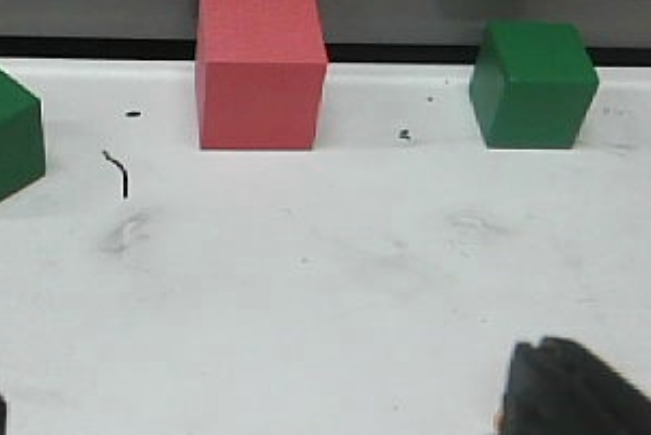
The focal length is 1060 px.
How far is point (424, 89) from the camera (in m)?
0.598
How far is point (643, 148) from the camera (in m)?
0.580
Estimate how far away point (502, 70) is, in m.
0.546
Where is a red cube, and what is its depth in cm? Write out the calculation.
Location: (262, 55)
Edge pixels: (195, 68), (325, 68)
Size in the image = 325 - 195 = 130 px
Real size ≈ 6.3 cm
Distance from the camera = focal length * real size / size in the image = 1060 * 6.3 / 130 = 51.4 cm
